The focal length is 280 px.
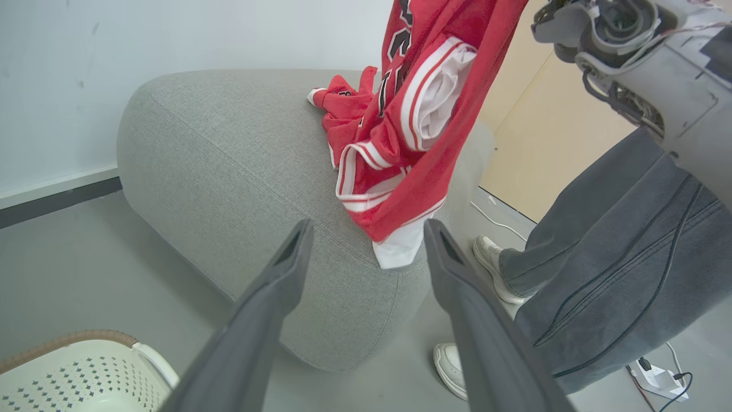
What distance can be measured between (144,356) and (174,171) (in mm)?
246

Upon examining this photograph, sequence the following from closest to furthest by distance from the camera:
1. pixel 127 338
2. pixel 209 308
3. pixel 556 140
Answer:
pixel 127 338, pixel 209 308, pixel 556 140

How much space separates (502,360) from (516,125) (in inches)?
57.78

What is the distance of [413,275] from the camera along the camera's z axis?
37.4 cm

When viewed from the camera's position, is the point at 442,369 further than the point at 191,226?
Yes

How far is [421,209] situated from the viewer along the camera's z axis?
0.288 m

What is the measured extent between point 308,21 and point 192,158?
63.7cm

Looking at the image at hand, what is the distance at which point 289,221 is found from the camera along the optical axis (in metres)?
0.357

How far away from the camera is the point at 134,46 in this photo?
0.479 meters

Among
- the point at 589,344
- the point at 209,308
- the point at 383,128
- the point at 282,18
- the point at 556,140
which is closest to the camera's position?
the point at 383,128

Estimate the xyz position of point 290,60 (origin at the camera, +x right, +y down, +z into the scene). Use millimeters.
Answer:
(-234, -475, 817)

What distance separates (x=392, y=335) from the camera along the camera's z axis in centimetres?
39.3

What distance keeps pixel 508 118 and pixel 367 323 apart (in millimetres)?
1291

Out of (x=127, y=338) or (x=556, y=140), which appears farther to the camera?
(x=556, y=140)

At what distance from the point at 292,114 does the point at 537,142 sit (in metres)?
1.237

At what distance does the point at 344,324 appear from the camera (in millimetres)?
365

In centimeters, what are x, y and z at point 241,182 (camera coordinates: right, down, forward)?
(-17.0, -4.9, 36.8)

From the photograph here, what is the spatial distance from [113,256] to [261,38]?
2.001 ft

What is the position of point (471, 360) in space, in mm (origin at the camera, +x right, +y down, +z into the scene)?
(27, 36, 70)

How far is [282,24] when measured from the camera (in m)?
0.716

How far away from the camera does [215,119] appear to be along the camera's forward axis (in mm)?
394

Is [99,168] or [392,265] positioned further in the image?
[99,168]

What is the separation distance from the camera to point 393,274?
35.6 cm
